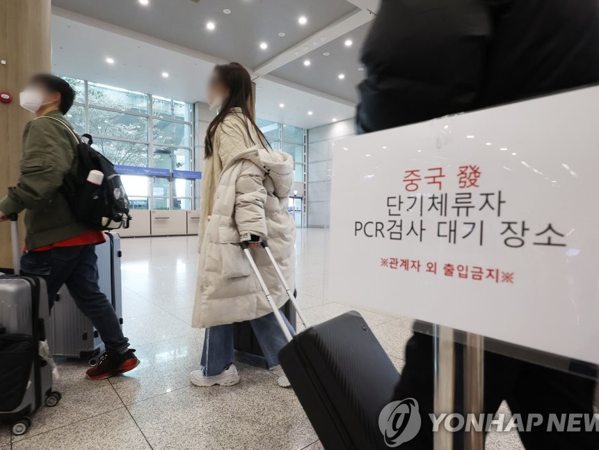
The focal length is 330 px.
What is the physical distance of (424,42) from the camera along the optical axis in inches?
21.5

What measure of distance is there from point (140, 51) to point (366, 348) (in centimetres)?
1146

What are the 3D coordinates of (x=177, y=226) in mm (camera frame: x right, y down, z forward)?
(-4813, 65, 12849)

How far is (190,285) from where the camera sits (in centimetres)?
376

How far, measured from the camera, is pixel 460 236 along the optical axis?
1.76ft

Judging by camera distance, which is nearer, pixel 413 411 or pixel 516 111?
pixel 516 111

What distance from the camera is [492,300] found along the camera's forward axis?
0.51 m

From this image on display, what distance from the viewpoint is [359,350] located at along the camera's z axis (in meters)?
1.02

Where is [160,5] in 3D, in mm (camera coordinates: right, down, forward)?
(-3419, -5376, 8045)

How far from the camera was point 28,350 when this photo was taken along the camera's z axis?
50.0 inches

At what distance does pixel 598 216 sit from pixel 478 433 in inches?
17.9

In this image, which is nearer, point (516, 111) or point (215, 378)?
point (516, 111)

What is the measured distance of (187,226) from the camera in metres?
13.2

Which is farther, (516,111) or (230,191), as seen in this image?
(230,191)

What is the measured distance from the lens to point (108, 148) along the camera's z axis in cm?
1300

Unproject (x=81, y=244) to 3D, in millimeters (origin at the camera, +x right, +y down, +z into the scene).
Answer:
(-1081, 94, 1600)

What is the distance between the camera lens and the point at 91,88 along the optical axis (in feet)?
40.0

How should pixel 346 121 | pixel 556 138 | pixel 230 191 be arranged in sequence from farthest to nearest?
pixel 346 121 → pixel 230 191 → pixel 556 138

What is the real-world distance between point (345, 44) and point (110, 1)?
20.9 feet

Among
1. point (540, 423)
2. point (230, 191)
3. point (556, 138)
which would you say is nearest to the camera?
point (556, 138)

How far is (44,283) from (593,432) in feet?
6.02

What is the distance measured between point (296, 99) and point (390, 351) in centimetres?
1417

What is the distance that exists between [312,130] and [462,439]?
66.3 feet
